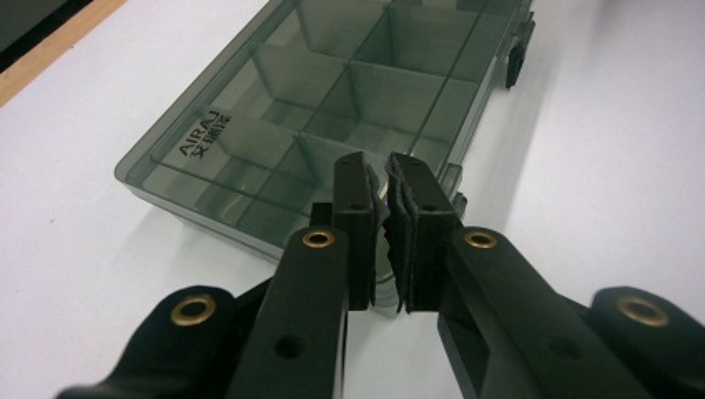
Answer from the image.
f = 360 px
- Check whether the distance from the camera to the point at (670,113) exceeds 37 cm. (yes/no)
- No.
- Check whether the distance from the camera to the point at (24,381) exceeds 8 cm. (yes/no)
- Yes.
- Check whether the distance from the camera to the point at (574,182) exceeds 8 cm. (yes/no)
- Yes.
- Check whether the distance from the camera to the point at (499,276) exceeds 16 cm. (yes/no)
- No.
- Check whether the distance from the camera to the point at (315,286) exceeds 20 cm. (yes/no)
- No.
